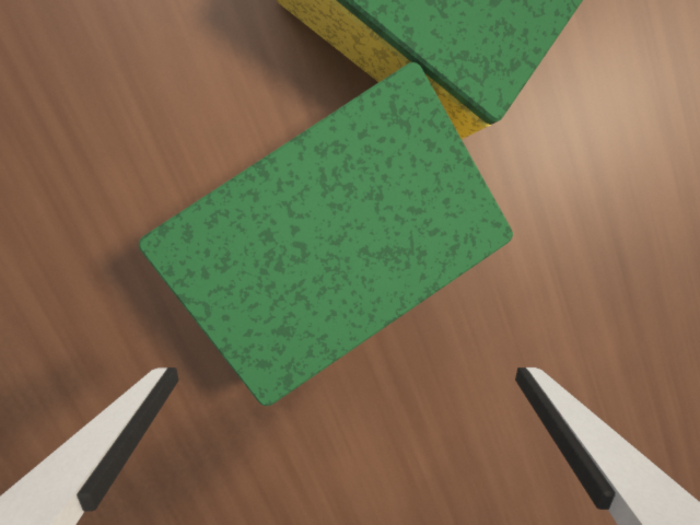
Prompt: How far from the camera would you say the sponge located at [330, 235] is? Measure in centimeters.
Response: 12.6 cm

Prompt: What's the depth to point [257, 266]? Measure in centimeters.
Response: 12.4 cm

Prompt: Point [8, 283] nearer to the lens than point [141, 242]?
Response: nope

Prompt: Which is further off, point [60, 249] or point [545, 442]?
Response: point [545, 442]

Prompt: Is it more than 9 cm from the camera to point [311, 370]?
Response: yep

Prompt: what depth is point [173, 415] at
Measure in centimeters.
Response: 16.4 cm

